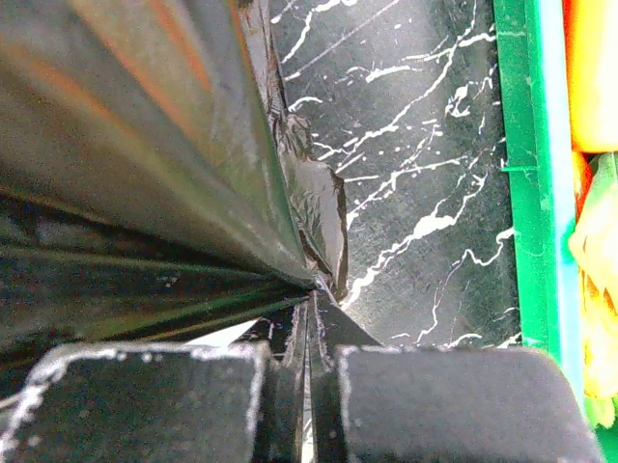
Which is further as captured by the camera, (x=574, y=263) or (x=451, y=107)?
(x=451, y=107)

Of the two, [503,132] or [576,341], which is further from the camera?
[503,132]

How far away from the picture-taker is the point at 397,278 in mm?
251

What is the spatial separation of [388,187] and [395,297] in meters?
0.073

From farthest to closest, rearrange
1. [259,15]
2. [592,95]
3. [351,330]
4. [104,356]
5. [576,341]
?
[259,15]
[576,341]
[592,95]
[351,330]
[104,356]

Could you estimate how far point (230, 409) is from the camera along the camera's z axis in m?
0.039

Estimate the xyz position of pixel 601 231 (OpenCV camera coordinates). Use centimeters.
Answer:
(14.6, -0.2, 18.9)

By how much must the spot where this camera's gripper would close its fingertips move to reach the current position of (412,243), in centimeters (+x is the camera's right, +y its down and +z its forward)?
(6.7, -1.4, 9.9)

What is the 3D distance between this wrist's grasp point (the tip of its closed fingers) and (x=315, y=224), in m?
0.078

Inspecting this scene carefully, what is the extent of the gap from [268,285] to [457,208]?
0.544ft

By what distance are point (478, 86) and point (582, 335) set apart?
158 mm

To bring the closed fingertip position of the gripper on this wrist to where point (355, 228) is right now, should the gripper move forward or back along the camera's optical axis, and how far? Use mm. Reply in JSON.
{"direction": "forward", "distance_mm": 95}

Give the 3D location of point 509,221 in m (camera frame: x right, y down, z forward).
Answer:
(0.130, -0.009, 0.249)

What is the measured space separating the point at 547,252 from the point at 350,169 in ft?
0.391

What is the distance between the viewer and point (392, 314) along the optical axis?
0.834ft

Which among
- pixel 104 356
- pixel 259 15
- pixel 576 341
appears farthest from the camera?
pixel 259 15

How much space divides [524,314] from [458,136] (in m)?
0.126

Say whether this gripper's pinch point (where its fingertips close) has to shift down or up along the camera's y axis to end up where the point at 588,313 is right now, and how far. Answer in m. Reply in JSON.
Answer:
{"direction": "down", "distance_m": 0.023}

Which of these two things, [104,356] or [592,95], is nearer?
[104,356]

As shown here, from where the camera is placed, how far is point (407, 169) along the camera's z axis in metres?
0.241

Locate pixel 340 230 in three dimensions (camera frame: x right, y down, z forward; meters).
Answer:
(0.017, -0.003, 0.234)

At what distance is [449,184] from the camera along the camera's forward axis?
0.244 m

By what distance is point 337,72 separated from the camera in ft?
0.756

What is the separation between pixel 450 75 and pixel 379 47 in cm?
4.7

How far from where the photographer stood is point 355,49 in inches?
9.01

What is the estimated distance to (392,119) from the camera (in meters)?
0.236

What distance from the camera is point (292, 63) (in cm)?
22.8
